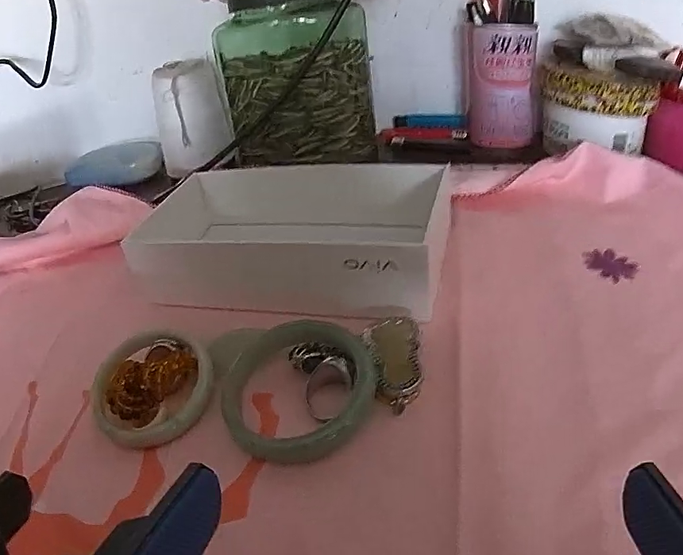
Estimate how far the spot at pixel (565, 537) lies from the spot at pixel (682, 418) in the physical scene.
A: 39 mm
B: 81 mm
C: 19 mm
B
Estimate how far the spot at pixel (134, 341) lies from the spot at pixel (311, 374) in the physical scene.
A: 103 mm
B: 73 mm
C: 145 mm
A
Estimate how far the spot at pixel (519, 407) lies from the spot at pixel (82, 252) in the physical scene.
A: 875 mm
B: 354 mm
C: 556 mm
B
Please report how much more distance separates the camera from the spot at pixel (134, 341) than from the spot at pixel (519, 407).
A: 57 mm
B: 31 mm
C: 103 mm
A
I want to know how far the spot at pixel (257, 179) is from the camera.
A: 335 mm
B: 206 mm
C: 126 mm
A
